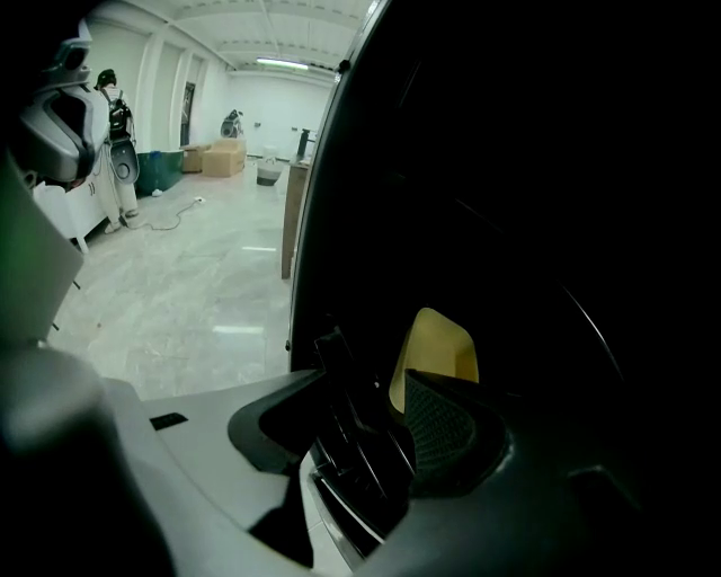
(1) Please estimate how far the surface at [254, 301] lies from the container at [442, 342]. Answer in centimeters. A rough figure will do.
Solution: 106 cm
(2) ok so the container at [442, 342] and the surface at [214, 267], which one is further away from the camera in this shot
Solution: The surface at [214, 267]
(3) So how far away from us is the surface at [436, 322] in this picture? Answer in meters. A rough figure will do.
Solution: 0.27 m
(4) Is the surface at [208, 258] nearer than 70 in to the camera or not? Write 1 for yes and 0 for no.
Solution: 1
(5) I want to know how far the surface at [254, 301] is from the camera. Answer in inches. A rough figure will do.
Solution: 38 in
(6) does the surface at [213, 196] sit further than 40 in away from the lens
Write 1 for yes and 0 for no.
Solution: 1
